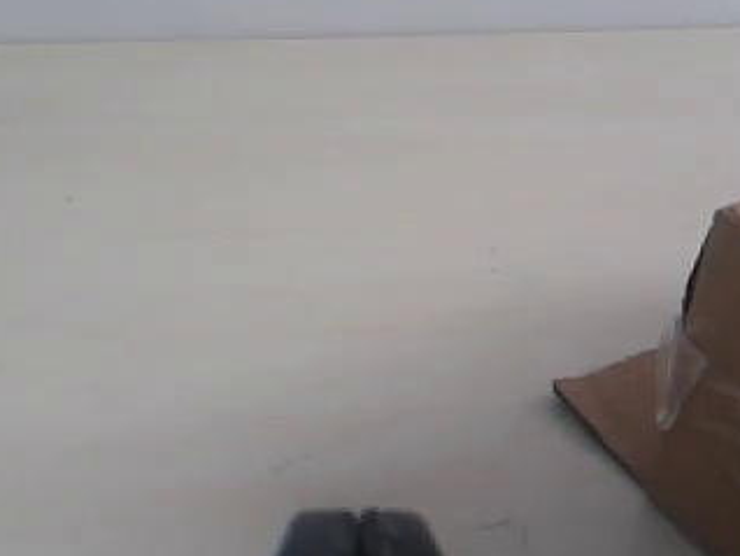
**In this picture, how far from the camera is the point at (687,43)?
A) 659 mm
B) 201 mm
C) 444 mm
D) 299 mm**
A

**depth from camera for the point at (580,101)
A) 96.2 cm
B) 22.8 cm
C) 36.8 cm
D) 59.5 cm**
D

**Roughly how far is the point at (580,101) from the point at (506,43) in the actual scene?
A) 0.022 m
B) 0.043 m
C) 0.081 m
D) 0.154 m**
C

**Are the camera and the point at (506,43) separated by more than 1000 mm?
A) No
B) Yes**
A

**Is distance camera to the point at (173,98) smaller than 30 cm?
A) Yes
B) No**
B

